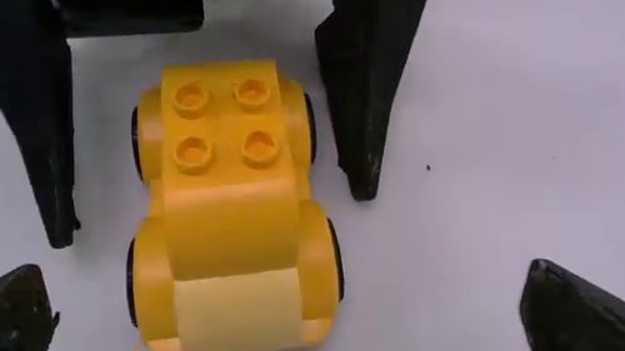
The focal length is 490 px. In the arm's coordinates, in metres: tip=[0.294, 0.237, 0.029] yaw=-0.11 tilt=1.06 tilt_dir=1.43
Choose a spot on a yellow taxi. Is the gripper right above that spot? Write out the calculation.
Yellow taxi: pixel (229, 219)
Going straight down, the gripper lands at: (278, 329)
Error right in the picture ≈ -0.012 m
Error up in the picture ≈ 0.021 m
Picture right, in the arm's axes = (cos(yaw), sin(yaw)) = (cos(-0.11), sin(-0.11)) = (0.994, -0.110)
Picture up, in the arm's axes = (-sin(yaw), cos(yaw)) = (0.110, 0.994)
Move = error right × picture right + error up × picture up = -0.012 × (0.994, -0.110) + 0.021 × (0.110, 0.994) = (-0.010, 0.022) m
Target = tip + move = (0.294, 0.237) + (-0.010, 0.022) = (0.284, 0.259) m
Length of the move = √((-0.010)² + 0.022²) = 0.024 m
Lined up (within 0.02 m)? 0.024 ≥ 0.02, so no
